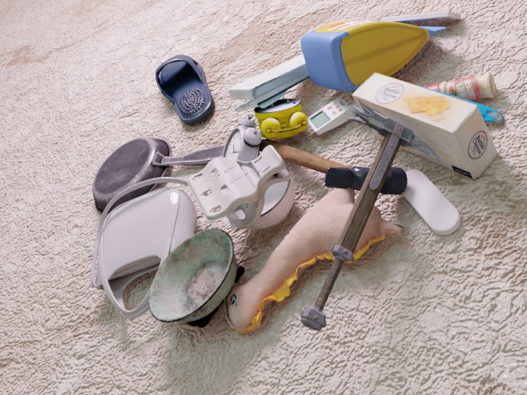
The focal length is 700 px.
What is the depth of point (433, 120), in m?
1.000
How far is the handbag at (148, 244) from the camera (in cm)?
113.3
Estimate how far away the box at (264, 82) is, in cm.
124.9
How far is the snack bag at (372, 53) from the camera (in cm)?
119.7
